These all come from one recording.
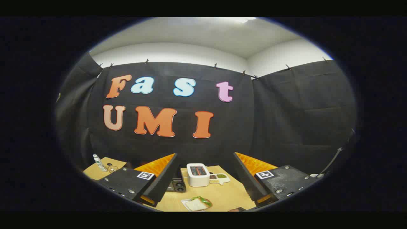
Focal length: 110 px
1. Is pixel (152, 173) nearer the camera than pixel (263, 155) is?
Yep.
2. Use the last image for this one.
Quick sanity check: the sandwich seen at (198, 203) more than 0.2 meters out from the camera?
Yep.
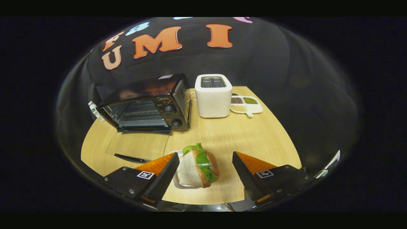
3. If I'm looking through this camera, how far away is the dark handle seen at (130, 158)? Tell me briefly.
Around 0.292 meters.
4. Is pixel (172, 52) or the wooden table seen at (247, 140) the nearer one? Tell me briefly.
The nearer one is the wooden table seen at (247, 140).
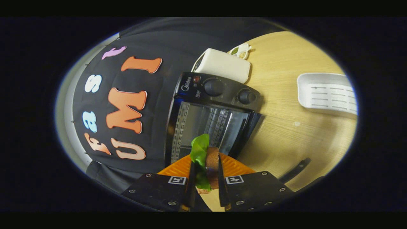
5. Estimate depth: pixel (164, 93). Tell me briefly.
It's roughly 0.569 meters from the lens.
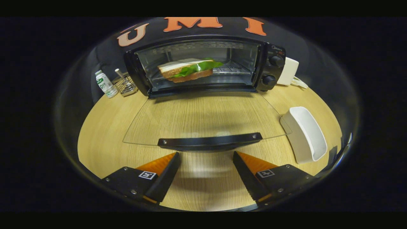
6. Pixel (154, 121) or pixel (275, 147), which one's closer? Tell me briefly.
Pixel (275, 147) is nearer the lens.
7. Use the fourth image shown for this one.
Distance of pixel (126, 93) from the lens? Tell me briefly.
Maybe 0.337 meters.
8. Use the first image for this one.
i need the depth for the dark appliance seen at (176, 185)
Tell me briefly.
Looks like 0.397 meters.
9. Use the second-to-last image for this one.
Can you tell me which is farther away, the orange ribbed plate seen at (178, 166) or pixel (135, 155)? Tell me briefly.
The farther one is pixel (135, 155).
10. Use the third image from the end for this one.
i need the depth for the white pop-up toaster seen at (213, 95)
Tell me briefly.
That's 0.323 meters.
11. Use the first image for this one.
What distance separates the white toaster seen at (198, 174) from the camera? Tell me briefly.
The white toaster seen at (198, 174) sits about 0.474 meters away.
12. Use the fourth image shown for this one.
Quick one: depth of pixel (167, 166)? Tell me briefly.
It's roughly 0.110 meters from the lens.
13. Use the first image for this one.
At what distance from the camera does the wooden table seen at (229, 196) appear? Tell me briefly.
The wooden table seen at (229, 196) sits about 0.351 meters away.
